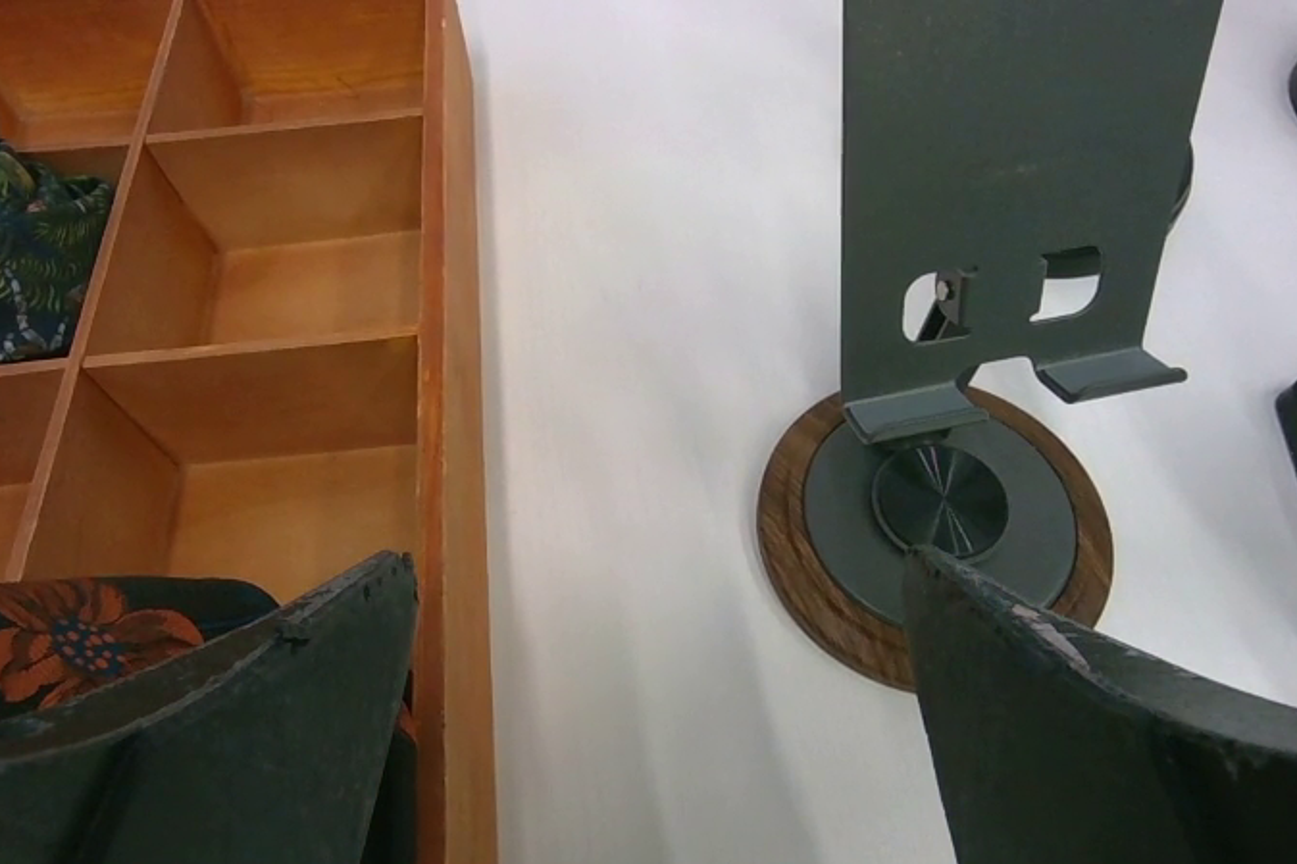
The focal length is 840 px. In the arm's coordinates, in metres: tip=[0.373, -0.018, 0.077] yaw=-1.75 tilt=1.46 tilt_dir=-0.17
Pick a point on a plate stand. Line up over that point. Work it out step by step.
Plate stand: pixel (1020, 193)
Where the gripper would land: (672, 687)
Offset right in the image ≈ 0.069 m
Offset up in the image ≈ 0.058 m
Image right, in the arm's axes = (cos(yaw), sin(yaw)) = (cos(-1.75), sin(-1.75)) = (-0.178, -0.984)
Image up, in the arm's axes = (-sin(yaw), cos(yaw)) = (0.984, -0.178)
Move = offset right * image right + offset up * image up = 0.069 * (-0.178, -0.984) + 0.058 * (0.984, -0.178) = (0.045, -0.078) m
New position = tip + move = (0.373, -0.018) + (0.045, -0.078) = (0.418, -0.096) m
Length of the move = sqrt(0.045^2 + (-0.078)^2) = 0.090 m
Lined up before the move (within 0.02 m)? 0.090 >= 0.02, so no
